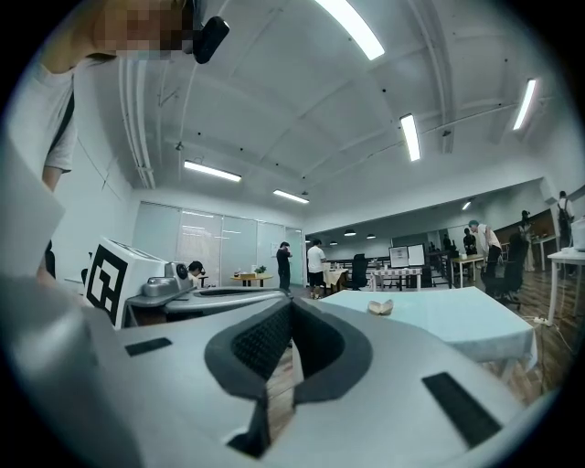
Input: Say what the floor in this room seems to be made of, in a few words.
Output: Wood or wood-look planks
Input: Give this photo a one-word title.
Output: Workshop
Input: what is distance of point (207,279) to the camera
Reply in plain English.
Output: I'd estimate 9.9 ft.
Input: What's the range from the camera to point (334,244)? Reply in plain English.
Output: 21.9 ft, roughly.
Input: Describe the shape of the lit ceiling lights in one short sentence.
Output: The ceiling lights are long, narrow rectangles.
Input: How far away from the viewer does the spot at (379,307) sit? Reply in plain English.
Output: It's 2.2 ft away.
